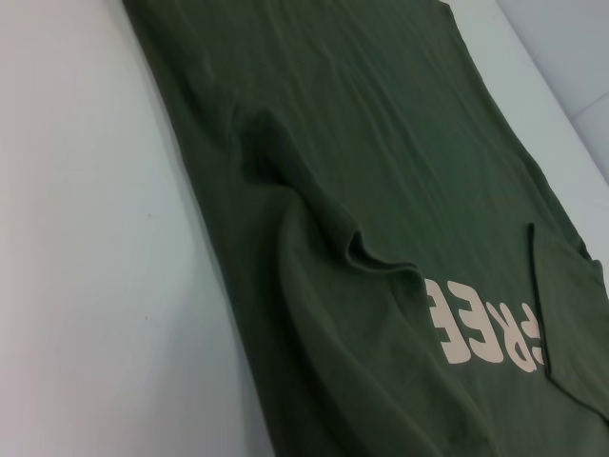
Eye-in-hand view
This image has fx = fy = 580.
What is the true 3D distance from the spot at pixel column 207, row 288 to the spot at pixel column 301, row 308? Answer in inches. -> about 1.5 inches
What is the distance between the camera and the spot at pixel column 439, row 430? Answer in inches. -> about 10.7 inches
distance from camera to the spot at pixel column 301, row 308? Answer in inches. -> about 9.2 inches
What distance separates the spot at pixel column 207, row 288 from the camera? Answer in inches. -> about 9.2 inches
